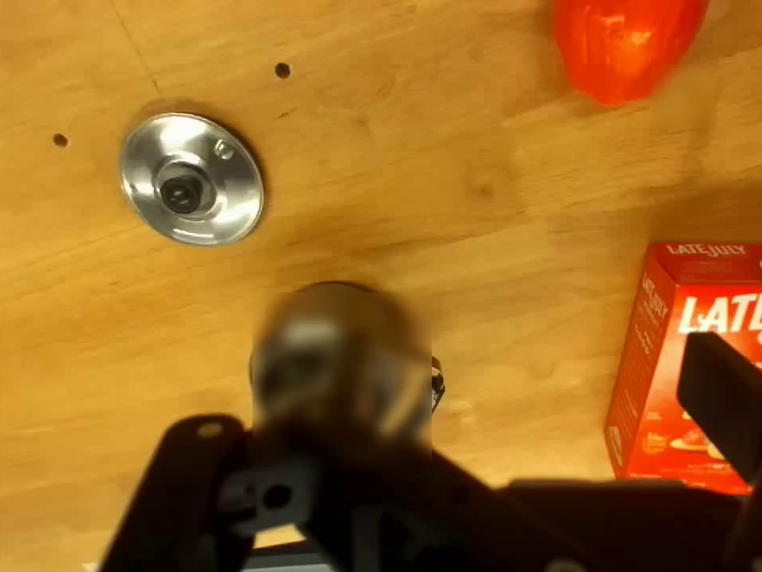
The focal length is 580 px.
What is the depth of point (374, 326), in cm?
40.7
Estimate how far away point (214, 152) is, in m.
0.374
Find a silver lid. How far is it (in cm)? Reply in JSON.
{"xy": [189, 169], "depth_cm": 37.5}
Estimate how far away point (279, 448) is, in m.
0.111
